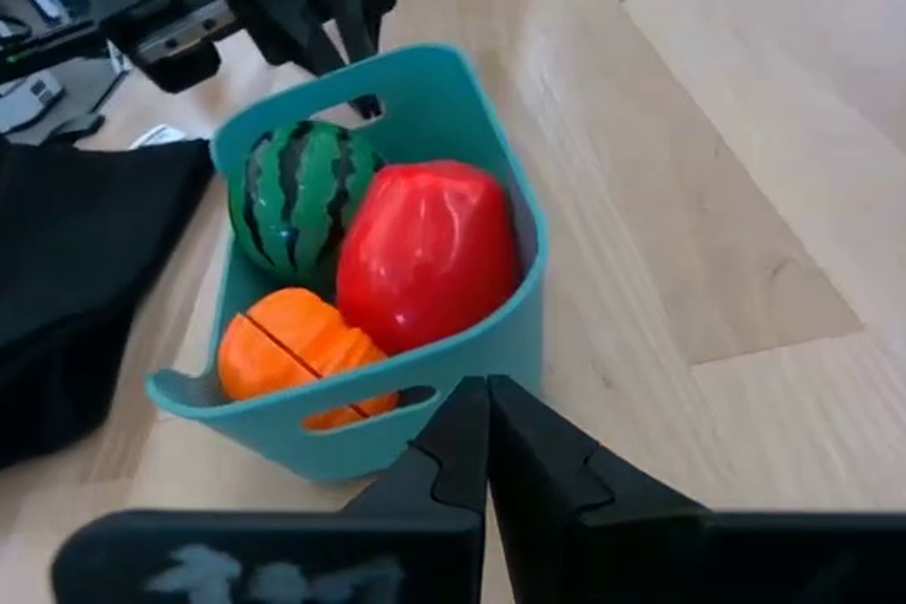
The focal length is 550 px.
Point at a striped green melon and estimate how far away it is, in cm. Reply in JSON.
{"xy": [314, 161], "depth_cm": 17.6}
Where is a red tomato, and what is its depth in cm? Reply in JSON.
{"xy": [430, 274], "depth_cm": 13.7}
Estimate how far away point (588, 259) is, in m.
0.191
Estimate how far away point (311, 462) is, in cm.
14.2
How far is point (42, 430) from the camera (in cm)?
19.5
